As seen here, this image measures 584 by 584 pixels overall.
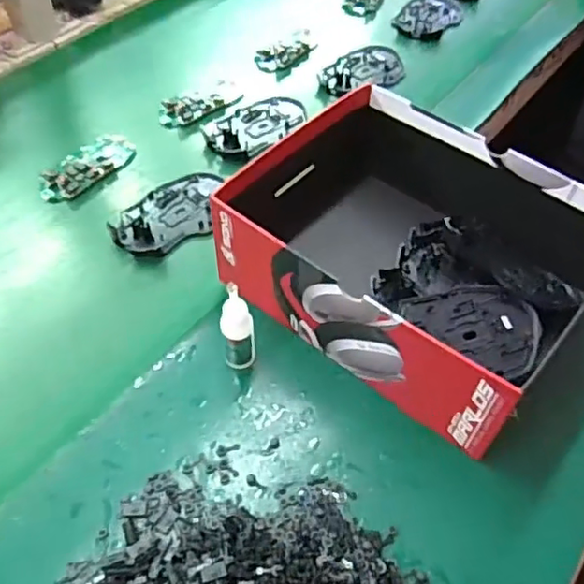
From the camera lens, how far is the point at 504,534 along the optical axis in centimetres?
36.3

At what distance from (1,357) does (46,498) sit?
0.12m

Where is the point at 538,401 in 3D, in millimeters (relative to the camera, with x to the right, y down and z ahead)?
(175, 78, 422)

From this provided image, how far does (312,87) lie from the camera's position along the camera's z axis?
711 millimetres

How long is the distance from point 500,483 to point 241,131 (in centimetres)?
41.3

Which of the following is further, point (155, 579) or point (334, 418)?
point (334, 418)

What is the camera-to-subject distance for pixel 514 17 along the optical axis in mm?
796

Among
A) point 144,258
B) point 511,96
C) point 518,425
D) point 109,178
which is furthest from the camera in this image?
point 511,96

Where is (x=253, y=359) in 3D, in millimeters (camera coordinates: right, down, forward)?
(-28, 49, 432)

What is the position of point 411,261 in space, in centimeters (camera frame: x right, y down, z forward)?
(9.3, -2.3, 47.0)

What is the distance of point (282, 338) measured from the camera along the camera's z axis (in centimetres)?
44.8

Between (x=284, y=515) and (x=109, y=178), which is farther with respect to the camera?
(x=109, y=178)

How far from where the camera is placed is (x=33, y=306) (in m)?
0.48

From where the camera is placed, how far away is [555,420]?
16.26 inches

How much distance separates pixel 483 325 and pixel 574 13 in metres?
0.58

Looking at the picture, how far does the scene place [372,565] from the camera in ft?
1.12

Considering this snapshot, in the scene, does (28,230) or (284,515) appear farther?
(28,230)

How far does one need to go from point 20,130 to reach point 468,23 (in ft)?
1.83

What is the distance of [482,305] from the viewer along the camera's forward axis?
43.8cm

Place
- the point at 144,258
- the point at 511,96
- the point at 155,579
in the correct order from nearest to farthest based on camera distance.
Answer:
the point at 155,579
the point at 144,258
the point at 511,96

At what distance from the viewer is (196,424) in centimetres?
40.6

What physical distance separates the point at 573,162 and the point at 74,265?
780 millimetres

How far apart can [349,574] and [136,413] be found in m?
0.17
